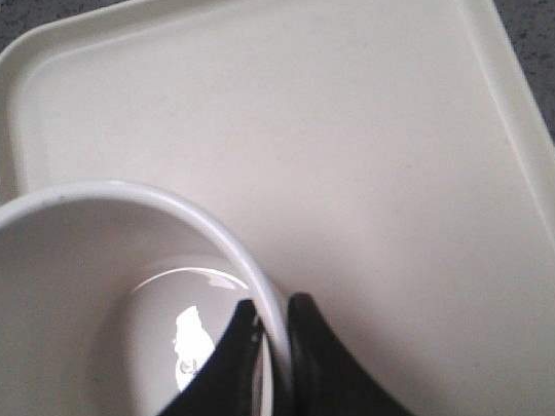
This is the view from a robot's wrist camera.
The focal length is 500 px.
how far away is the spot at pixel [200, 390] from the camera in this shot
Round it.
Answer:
8 cm.
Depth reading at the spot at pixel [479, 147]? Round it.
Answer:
It's 21 cm away.
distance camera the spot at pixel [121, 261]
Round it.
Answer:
Looks like 16 cm.
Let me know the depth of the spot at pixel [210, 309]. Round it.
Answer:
It's about 18 cm away.
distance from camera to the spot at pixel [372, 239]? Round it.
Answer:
About 21 cm.
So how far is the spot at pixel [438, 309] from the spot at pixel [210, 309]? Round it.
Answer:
That's roughly 9 cm.
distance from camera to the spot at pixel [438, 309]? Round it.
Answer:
Roughly 20 cm from the viewpoint.
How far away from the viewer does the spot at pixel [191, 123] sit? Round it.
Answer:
The camera is 22 cm from the spot at pixel [191, 123].
